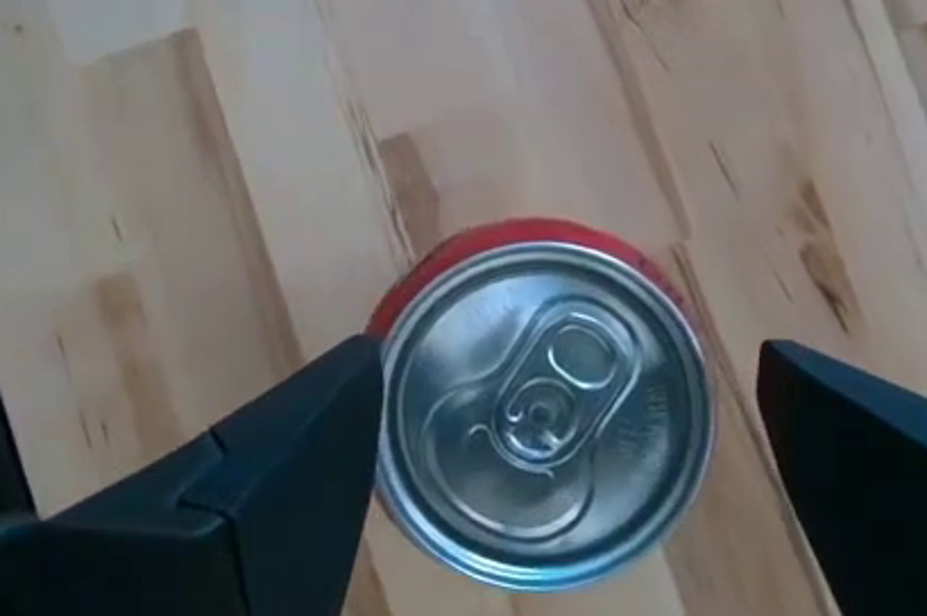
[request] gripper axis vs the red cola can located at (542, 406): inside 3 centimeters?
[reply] yes
